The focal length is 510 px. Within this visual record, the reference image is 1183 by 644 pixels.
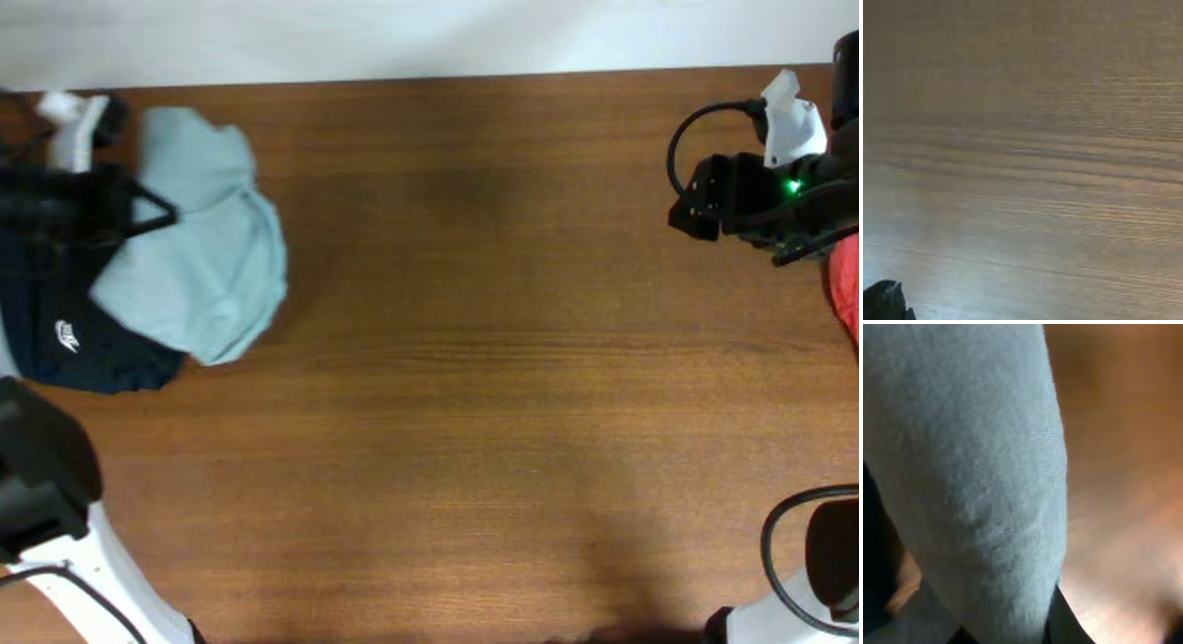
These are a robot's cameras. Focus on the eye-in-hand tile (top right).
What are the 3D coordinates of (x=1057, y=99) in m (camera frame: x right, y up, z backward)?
(0.025, 0.043, -0.363)

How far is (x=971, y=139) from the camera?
403 mm

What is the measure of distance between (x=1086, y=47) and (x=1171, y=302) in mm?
185

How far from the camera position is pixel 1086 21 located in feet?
1.124

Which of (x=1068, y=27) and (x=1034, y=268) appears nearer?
(x=1068, y=27)

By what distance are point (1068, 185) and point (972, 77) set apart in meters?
0.109

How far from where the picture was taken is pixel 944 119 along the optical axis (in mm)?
411

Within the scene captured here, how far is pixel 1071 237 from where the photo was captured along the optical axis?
37.7cm

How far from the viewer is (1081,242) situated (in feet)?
1.226

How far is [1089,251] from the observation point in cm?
37.2

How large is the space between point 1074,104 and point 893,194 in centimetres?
18.1

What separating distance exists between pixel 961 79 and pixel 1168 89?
159mm

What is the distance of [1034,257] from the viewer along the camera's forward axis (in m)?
0.395

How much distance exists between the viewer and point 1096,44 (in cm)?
34.2

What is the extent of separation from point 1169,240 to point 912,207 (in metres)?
0.213

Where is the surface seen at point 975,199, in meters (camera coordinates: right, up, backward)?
(-0.035, -0.030, -0.410)

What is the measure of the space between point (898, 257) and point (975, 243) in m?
0.080

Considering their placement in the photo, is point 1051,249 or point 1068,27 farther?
point 1051,249

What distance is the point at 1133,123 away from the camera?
1.114ft

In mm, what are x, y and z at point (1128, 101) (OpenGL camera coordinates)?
(72, 39, -339)
